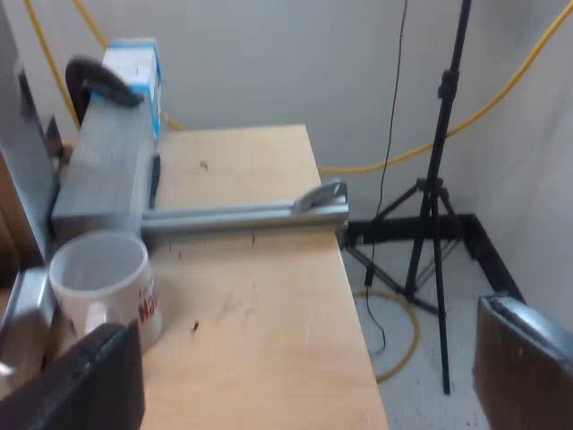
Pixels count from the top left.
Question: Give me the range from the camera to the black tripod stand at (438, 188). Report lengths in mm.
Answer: Somewhere near 1268 mm.

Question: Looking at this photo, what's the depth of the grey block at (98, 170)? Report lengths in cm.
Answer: Estimated at 60.9 cm.

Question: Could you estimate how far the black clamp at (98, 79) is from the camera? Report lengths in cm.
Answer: Estimated at 74.1 cm.

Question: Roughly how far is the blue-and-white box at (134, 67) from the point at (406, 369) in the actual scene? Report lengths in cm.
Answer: That's roughly 93.5 cm.

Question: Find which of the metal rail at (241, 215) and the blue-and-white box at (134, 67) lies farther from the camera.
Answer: the blue-and-white box

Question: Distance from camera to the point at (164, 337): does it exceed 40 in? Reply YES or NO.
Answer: NO

